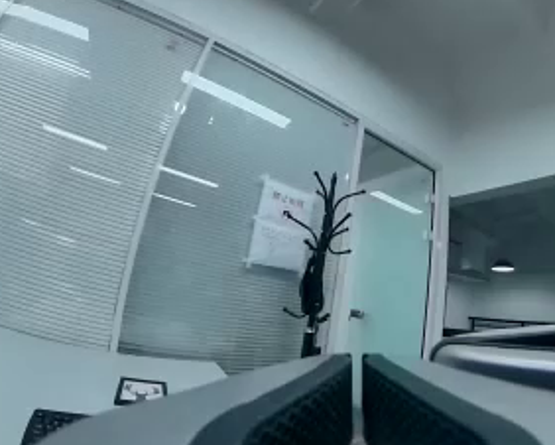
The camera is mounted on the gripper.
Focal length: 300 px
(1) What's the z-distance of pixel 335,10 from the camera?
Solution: About 1.93 m.
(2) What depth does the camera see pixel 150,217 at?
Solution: About 1.35 m.
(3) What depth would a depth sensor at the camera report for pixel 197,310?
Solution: About 1.38 m.
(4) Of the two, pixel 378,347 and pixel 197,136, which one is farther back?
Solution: Pixel 378,347.
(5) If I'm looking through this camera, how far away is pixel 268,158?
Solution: About 1.61 m.
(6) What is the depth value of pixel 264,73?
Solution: About 1.66 m.
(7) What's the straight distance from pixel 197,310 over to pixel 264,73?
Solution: About 1.34 m.
